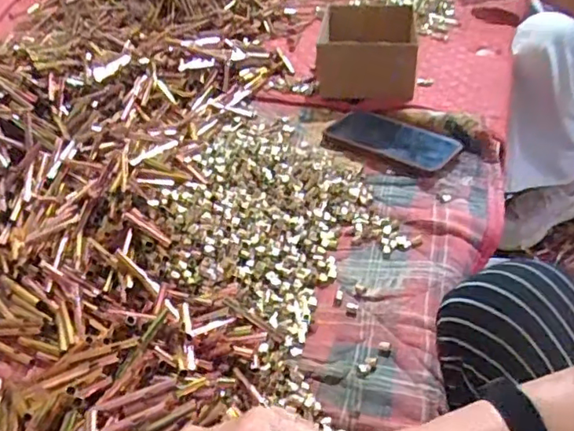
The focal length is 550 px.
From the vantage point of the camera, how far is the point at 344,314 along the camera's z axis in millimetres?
472

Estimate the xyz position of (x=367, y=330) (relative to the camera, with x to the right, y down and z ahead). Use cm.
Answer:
(6.7, 9.6, 45.6)

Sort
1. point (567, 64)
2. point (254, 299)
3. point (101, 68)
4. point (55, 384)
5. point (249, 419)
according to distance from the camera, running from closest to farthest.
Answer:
point (249, 419) → point (55, 384) → point (254, 299) → point (101, 68) → point (567, 64)

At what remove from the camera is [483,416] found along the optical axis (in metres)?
0.324

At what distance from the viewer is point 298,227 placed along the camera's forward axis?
540 mm

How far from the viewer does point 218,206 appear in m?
0.518

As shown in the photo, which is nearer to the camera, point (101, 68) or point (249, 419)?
point (249, 419)

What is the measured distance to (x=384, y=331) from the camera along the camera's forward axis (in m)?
0.449

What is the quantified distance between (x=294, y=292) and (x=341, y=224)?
0.326 feet

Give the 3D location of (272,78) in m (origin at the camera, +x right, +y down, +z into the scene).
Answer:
(-0.020, -0.193, 0.781)

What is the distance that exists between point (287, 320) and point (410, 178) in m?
0.223

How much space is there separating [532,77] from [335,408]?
0.631 meters

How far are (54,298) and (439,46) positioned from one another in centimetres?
66.3

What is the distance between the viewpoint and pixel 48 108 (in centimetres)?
67.0

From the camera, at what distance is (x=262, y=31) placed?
2.916 ft

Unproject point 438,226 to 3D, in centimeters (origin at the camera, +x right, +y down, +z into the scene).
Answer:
(14.6, 1.1, 52.2)

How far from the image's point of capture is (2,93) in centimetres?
65.8

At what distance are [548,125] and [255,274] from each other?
0.619m

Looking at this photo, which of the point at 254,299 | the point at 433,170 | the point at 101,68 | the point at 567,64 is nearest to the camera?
the point at 254,299

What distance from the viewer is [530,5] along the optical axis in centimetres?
99.8

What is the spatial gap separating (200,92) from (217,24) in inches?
7.20

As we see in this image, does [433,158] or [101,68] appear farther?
[101,68]

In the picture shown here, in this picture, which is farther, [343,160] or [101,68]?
[101,68]
